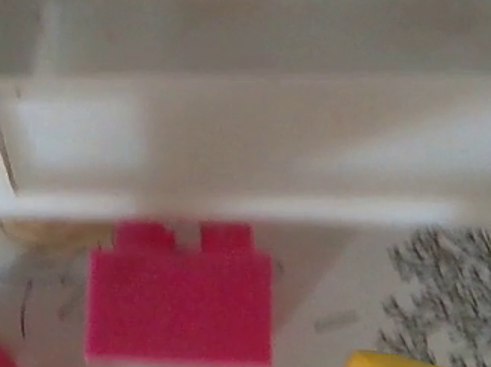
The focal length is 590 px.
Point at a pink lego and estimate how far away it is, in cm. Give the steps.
Position in the image: (167, 304)
Opposite edges: (89, 290), (270, 297)
Apparent size = sqrt((270 - 89)**2 + (297 - 290)**2) = 181 px
Actual size ~ 3.1 cm
Depth = focal length * actual size / apparent size = 590 * 3.1 / 181 = 10.1 cm
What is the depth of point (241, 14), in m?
0.14
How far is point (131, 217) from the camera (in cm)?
10.6
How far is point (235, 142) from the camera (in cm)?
9.5
